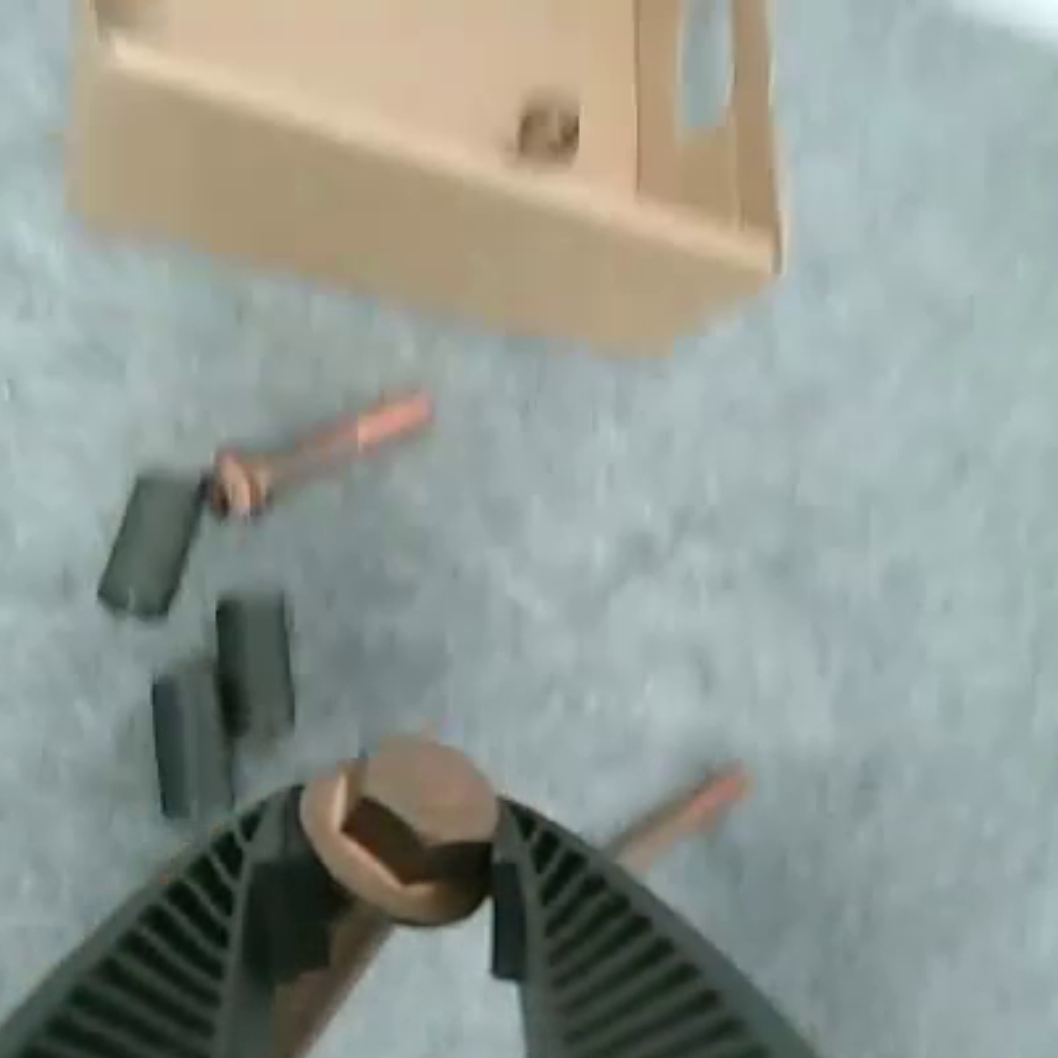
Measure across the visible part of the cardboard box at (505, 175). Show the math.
Real span ≈ 16.4 cm
Edge pixels: (69, 175), (775, 175)
Span in pixels = 775 - 69 = 706 px
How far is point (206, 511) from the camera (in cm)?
27.0
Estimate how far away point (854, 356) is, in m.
0.363
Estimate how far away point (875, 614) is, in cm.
36.8
